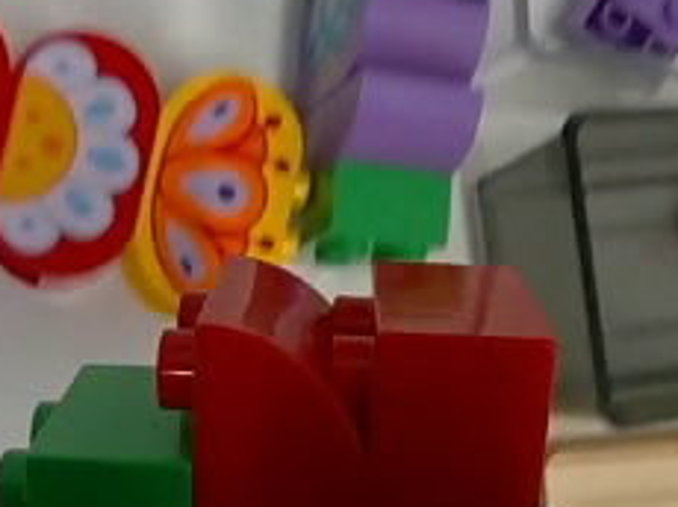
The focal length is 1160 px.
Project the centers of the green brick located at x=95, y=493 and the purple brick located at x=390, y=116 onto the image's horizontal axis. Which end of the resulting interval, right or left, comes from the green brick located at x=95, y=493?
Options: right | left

left

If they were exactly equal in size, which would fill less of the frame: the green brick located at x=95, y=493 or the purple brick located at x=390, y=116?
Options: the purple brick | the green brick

the purple brick

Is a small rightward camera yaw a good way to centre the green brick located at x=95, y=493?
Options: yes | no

no

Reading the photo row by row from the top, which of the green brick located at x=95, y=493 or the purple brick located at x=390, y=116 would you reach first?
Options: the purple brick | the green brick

the purple brick

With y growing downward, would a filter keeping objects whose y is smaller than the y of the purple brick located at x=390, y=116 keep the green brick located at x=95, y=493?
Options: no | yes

no

